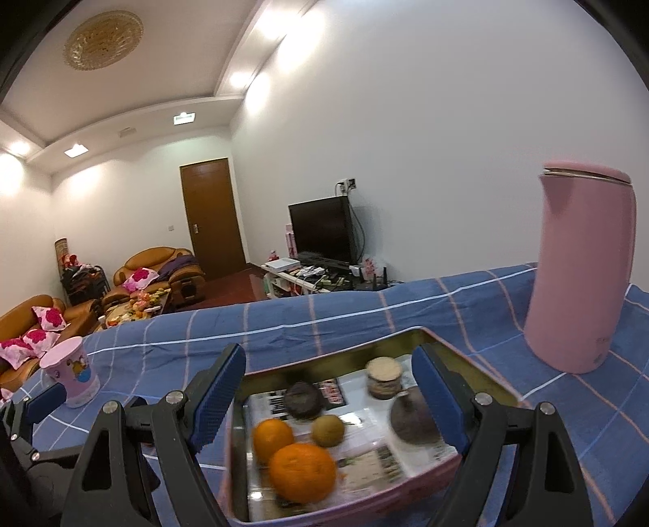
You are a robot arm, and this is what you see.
Query: Determine whether the tin located at (477,375) is positioned farther from the camera than point (409,150).
Result: nope
Query: Determine whether point (520,325) is positioned farther from the camera than point (144,268).
Result: nope
Query: Determine whether point (241,277) is positioned farther from the camera than point (364,431).
Result: yep
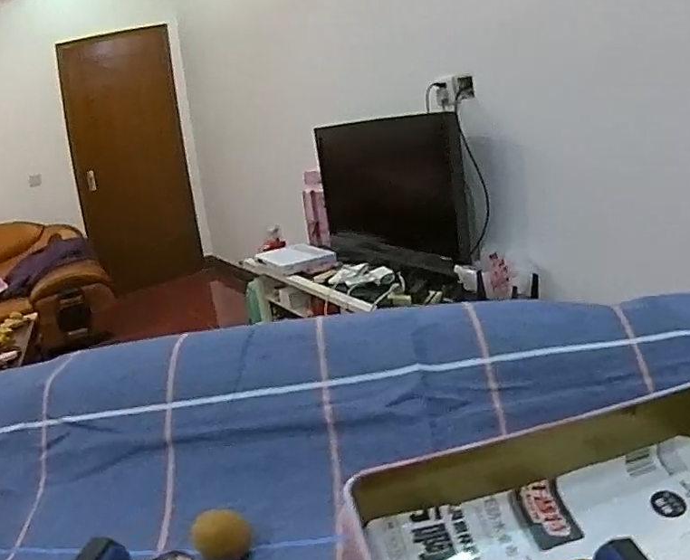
Query: Determine whether point (167,175) is positioned farther from the camera than point (440,412).
Result: yep
Query: Determine whether point (539,239) is positioned farther from the camera than point (36,264).
Result: nope
Query: Determine whether point (411,202) is positioned farther from the camera than point (445,425).
Result: yep
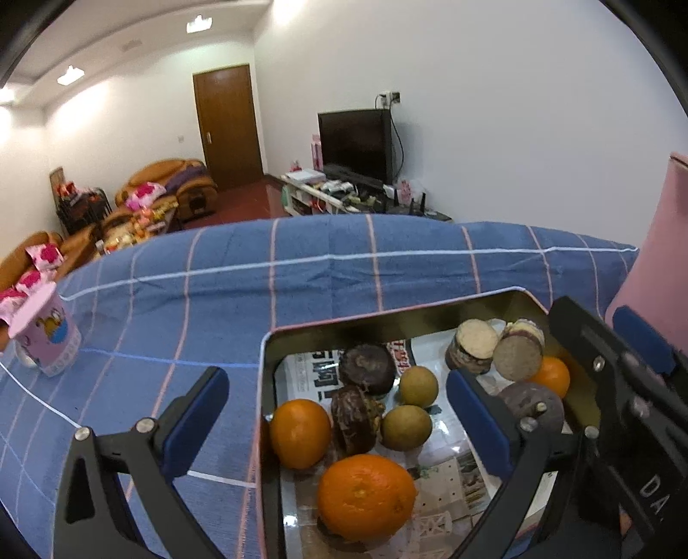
Query: Determine whether the metal tin located at (387,317) is positioned farther from the camera than point (328,310).
Result: nope
Query: Determine whether the blue checked cloth located at (344,275) is positioned farther from the camera than point (260,78).
Result: nope
Query: Determine whether point (451,120) is positioned farther from the camera than point (446,344).
Result: yep
